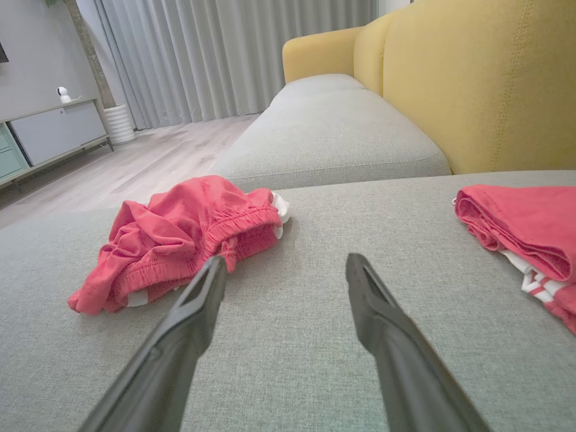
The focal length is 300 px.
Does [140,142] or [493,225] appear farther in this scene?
[140,142]

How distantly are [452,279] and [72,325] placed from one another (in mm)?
317

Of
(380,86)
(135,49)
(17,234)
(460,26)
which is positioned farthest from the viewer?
(135,49)

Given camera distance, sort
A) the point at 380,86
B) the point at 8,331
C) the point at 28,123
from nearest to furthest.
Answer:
the point at 8,331, the point at 380,86, the point at 28,123

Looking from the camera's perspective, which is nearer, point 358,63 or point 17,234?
point 17,234

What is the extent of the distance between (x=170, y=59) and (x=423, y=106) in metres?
3.58

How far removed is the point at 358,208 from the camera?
0.35 meters

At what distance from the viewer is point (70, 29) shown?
2.89 meters

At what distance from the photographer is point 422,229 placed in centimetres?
29.4

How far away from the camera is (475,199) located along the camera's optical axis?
268 millimetres

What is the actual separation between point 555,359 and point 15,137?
2.80 metres

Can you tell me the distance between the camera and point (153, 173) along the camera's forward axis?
2.06 m

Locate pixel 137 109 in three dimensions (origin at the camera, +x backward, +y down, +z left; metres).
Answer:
(-3.876, -1.355, 1.935)

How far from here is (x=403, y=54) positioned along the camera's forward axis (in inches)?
43.82

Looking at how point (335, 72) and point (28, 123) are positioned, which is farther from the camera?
point (335, 72)

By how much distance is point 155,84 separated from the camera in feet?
12.25

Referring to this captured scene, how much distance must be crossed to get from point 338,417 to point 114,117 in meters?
3.65

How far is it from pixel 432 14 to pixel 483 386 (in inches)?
37.13

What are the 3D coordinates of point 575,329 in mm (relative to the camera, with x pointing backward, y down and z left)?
(-176, 70, -178)

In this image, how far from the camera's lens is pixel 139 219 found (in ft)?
0.81

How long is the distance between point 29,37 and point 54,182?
129.1cm

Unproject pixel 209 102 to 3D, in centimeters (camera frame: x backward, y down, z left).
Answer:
(-378.3, -139.4, 96.8)

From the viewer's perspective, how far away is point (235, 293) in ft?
0.80
